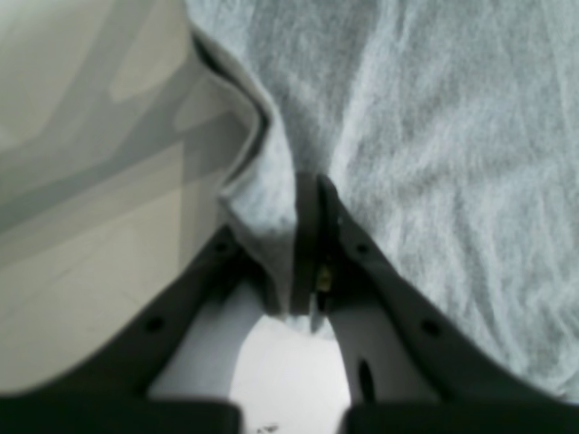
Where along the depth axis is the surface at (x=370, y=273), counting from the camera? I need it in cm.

7.7cm

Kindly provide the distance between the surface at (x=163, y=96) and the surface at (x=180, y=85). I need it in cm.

0.7cm

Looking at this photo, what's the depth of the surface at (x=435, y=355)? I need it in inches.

2.2in

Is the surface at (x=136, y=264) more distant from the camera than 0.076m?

Yes

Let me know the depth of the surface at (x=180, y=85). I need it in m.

0.114m

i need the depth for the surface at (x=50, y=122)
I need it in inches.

3.9in

